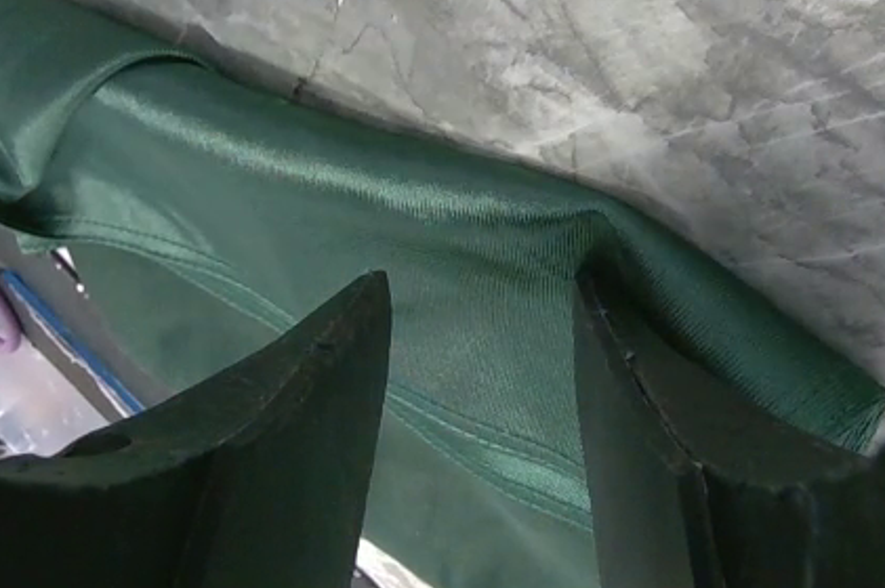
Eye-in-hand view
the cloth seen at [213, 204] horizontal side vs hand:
left
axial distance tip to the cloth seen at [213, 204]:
44mm
